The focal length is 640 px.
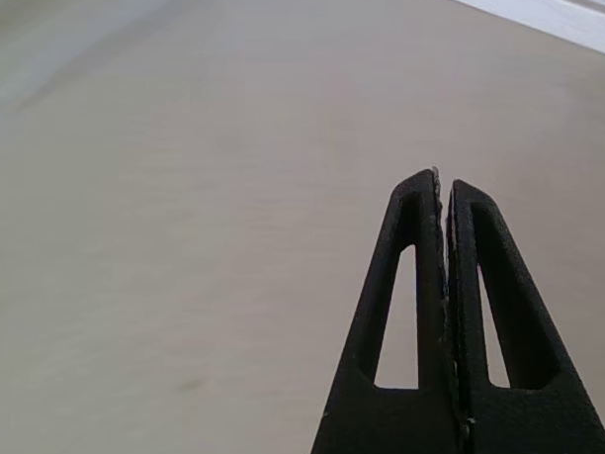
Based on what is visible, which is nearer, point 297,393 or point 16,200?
point 297,393

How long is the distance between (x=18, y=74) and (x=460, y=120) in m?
0.394

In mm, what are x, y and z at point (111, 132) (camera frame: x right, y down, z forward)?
(-154, -77, 542)

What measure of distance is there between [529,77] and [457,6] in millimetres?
113

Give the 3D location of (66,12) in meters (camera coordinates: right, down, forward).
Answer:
(-0.228, -0.210, 0.653)

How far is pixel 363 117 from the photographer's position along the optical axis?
52.2 cm

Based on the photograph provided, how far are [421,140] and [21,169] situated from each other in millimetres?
314

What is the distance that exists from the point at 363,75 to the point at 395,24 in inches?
3.02

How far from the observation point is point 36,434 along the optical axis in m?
0.395

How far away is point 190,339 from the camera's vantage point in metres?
0.423

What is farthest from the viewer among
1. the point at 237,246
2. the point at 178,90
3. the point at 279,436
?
the point at 178,90

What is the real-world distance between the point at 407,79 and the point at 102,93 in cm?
26.3

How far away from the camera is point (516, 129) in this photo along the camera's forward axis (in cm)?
50.0

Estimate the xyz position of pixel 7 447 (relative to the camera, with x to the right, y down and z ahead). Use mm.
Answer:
(-169, 128, 390)

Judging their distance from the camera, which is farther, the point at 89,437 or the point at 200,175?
the point at 200,175

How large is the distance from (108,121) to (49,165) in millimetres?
60

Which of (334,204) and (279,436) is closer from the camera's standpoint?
(279,436)

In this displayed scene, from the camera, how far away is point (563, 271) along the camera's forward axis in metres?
0.422

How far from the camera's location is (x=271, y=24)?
0.602 m

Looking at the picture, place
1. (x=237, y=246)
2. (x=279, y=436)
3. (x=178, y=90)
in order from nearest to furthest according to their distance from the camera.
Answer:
(x=279, y=436) < (x=237, y=246) < (x=178, y=90)

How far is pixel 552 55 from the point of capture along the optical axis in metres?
0.546

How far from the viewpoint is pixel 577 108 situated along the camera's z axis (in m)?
0.507

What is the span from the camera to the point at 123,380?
0.411 meters
